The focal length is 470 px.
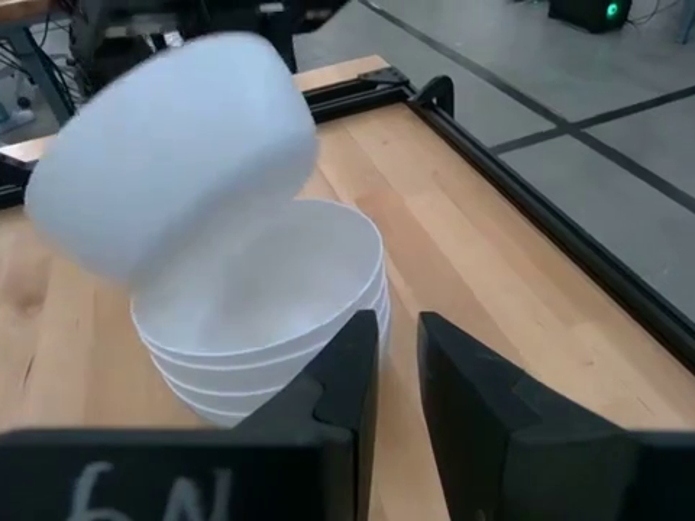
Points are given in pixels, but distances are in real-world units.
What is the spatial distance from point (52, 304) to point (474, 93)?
2.495 m

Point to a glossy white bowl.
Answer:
(171, 145)

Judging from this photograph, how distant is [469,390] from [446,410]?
14 mm

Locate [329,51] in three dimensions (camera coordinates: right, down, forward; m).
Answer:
(-0.123, -1.444, 3.204)

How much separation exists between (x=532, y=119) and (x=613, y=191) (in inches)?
25.22

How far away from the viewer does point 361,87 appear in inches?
27.67

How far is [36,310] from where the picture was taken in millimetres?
460

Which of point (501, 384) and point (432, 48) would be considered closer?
point (501, 384)

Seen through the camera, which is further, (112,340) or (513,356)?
(112,340)

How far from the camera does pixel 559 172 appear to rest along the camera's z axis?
1953 mm

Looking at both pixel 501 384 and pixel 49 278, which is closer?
pixel 501 384

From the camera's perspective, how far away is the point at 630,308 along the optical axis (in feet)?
1.246

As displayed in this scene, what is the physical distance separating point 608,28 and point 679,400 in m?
3.388

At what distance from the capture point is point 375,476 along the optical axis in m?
0.312

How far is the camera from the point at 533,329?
0.379 m

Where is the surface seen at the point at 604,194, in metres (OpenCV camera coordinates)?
(1.021, -0.262, 1.823)

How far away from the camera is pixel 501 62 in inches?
109.06

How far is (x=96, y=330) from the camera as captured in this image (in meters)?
0.433
